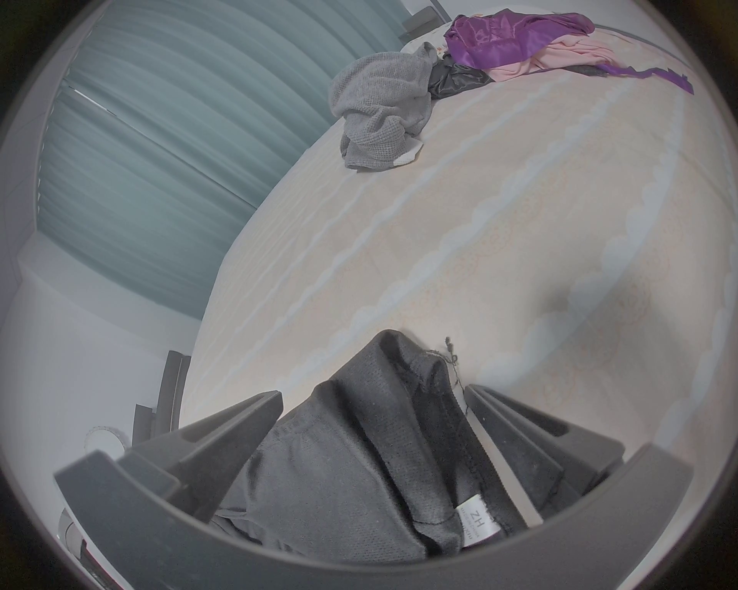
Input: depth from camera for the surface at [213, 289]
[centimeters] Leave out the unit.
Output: 89.0
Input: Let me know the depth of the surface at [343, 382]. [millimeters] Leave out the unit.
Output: 110
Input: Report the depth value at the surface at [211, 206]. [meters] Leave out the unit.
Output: 1.143
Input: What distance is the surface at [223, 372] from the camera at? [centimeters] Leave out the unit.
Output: 30.6
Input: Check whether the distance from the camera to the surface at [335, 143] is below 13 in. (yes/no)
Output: No.
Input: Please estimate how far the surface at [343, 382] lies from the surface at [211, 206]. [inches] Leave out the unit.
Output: 66.3
